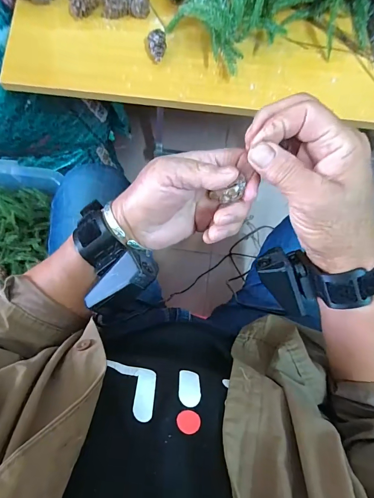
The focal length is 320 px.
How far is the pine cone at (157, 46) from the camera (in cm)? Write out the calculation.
Edges: (154, 29), (157, 63)
Physical size ≈ 4.4 cm
Size in the image = √((157 − 154)² + (63 − 29)²) = 34 px
Depth = focal length × physical size ÷ size in the image = 320 × 4.4 ÷ 34 = 41.4 cm
